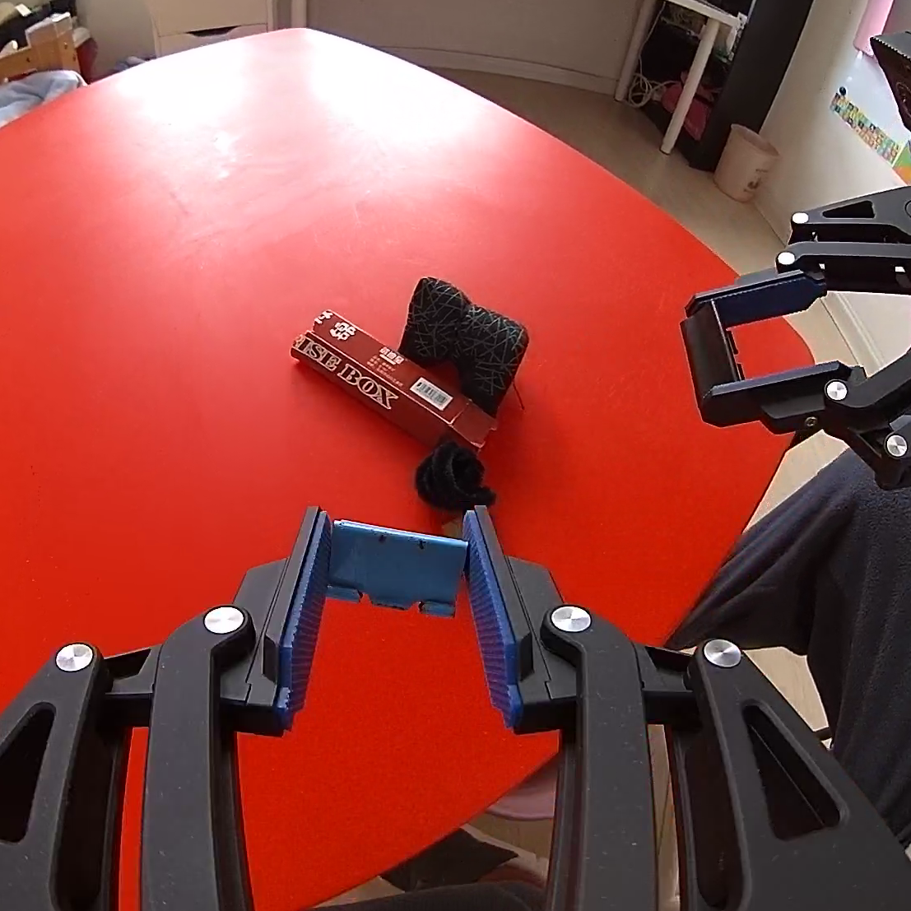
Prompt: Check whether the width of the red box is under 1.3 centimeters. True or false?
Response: False.

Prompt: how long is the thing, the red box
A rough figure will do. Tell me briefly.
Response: Probably 9 centimeters.

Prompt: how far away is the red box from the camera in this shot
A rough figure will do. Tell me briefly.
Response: The red box sits about 22 centimeters away.

